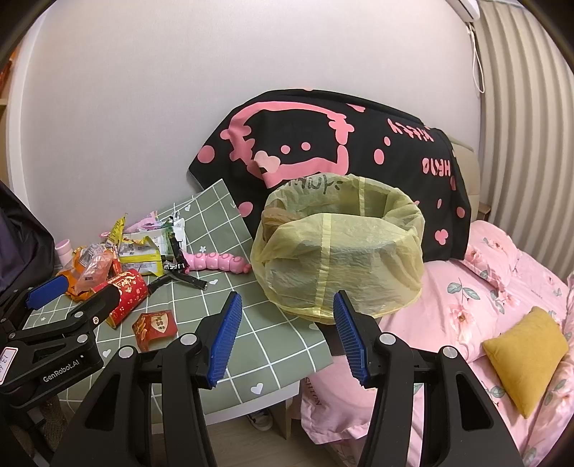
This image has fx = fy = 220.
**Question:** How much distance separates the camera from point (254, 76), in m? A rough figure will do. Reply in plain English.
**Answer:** Point (254, 76) lies at roughly 0.43 m from the camera.

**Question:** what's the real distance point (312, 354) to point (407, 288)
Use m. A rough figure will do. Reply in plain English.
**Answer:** The real-world distance between point (312, 354) and point (407, 288) is approximately 0.14 m.

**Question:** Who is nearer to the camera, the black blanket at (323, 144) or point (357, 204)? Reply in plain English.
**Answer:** Depth-wise, of the black blanket at (323, 144) and point (357, 204), the nearer is point (357, 204).

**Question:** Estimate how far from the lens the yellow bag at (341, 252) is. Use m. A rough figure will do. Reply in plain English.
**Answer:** The depth of the yellow bag at (341, 252) is 0.21 m.

